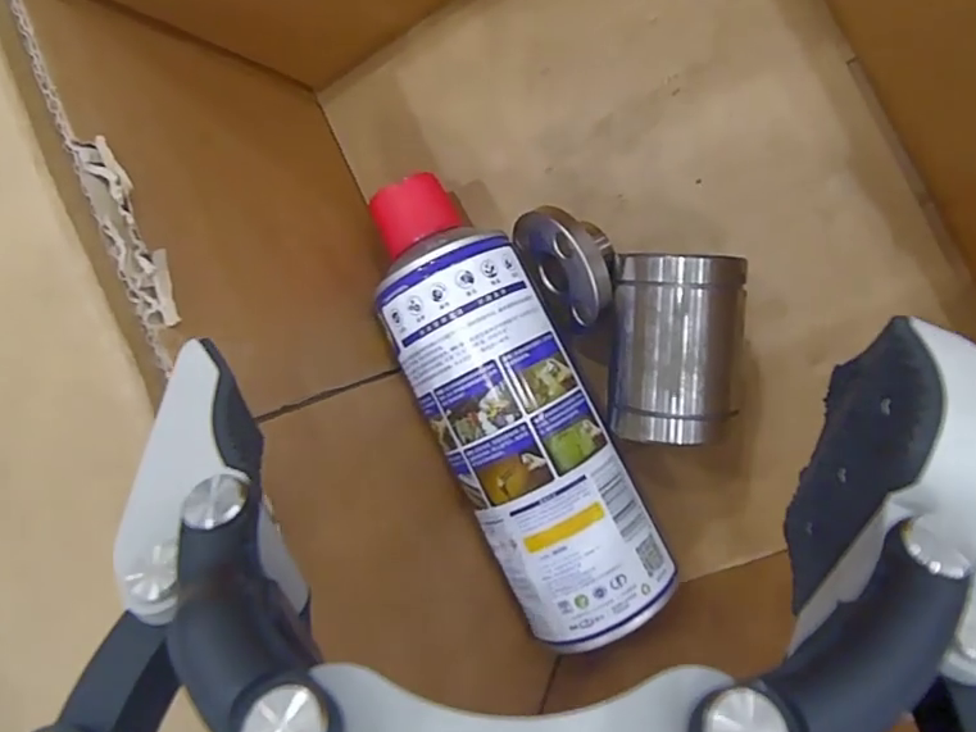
Need depth of the spray can from the camera. Roughly is fine.
Roughly 0.22 m.
Longest side of the spray can — how long? Roughly is fine.
It's 0.19 m long.
So how far away from us is the metal flanged cylinder in this picture? Roughly is fine.
It's about 0.23 m away.
Width of the spray can please. Roughly is fine.
Best guess: 0.06 m.
